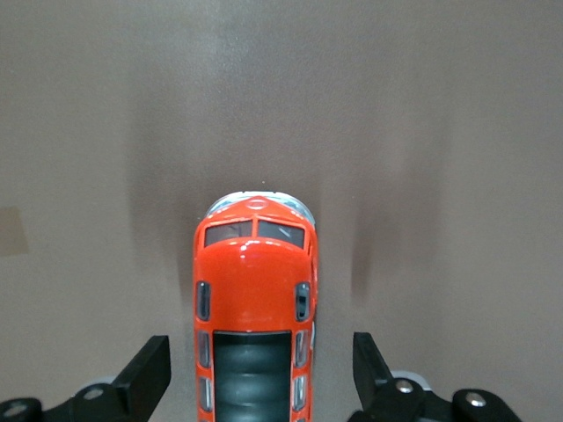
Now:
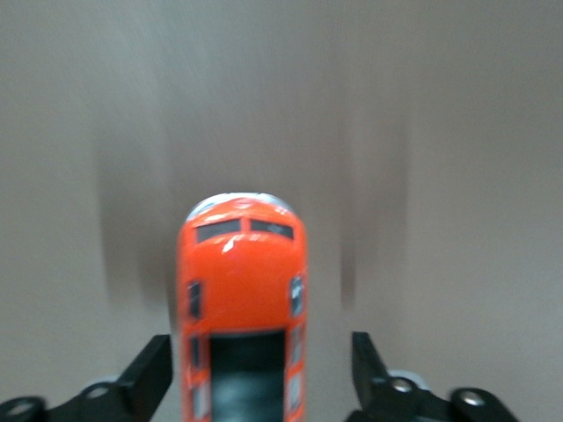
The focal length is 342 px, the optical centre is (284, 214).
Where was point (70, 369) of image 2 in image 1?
out of view
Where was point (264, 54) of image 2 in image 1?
hidden
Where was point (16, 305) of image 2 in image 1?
out of view
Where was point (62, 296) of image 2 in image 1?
out of view
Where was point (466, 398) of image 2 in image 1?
on the gripper
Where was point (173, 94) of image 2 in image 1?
out of view
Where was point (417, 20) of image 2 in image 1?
[537, 369]
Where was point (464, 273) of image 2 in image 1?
out of view
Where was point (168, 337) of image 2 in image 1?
on the gripper
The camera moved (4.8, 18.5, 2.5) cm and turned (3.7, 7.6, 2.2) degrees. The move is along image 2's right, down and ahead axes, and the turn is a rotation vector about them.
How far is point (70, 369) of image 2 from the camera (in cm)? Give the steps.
In image 1: out of view, so can't triangulate
Depth by eye ~ 15.8 cm
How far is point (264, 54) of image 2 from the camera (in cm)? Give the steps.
In image 1: hidden, so can't triangulate
Depth by eye ~ 15.6 cm
